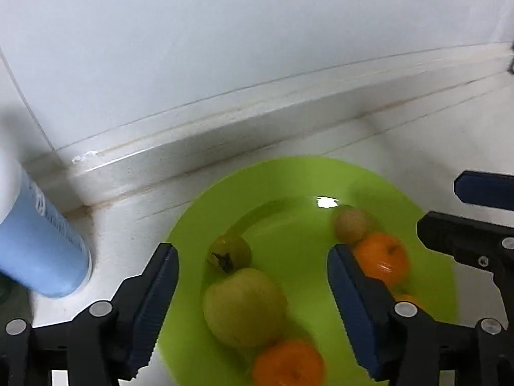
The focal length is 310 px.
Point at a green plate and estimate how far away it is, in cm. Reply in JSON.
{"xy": [271, 202], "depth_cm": 24.1}
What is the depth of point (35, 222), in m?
0.140
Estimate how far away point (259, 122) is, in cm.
26.6
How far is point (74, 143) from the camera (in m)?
0.212
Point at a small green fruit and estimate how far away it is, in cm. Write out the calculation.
Pixel: (230, 252)
Edge pixels: (212, 243), (250, 264)
Size in pixels = sqrt((250 - 212)^2 + (264 - 243)^2) = 43 px
Physical size ≈ 2.9 cm
Depth = focal length * physical size / size in pixels = 310 * 2.9 / 43 = 20.9 cm
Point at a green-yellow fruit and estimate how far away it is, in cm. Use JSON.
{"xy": [244, 307], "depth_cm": 15.7}
